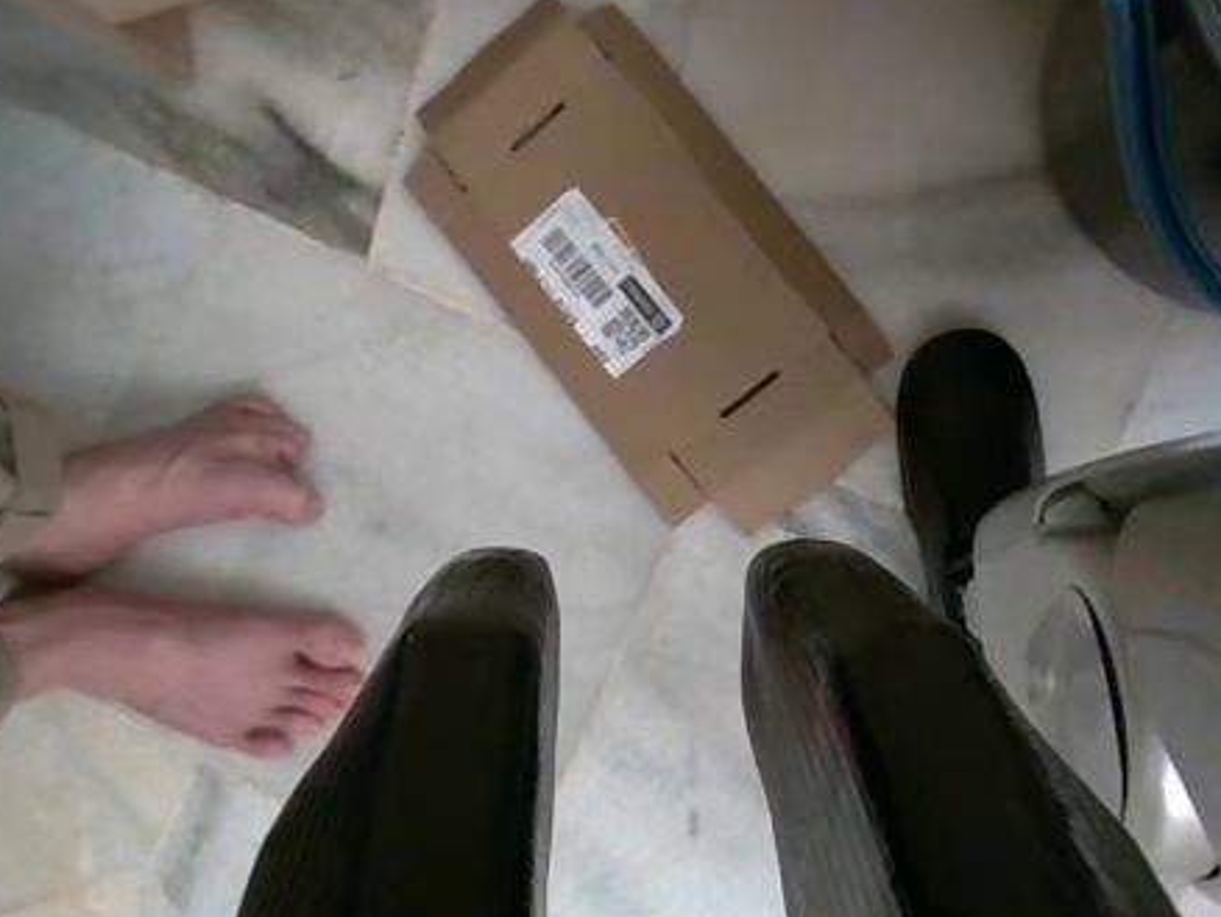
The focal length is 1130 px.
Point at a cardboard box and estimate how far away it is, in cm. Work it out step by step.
Pixel: (620, 227)
Edges: (480, 57), (824, 488)
Apparent span = sqrt((824 - 480)^2 + (488 - 57)^2) = 551 px
Real span ≈ 30.6 cm
Distance from the camera = focal length * real span / apparent span = 1130 * 30.6 / 551 = 62.8 cm
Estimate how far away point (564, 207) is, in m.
0.62
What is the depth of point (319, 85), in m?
0.66
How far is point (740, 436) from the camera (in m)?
0.61
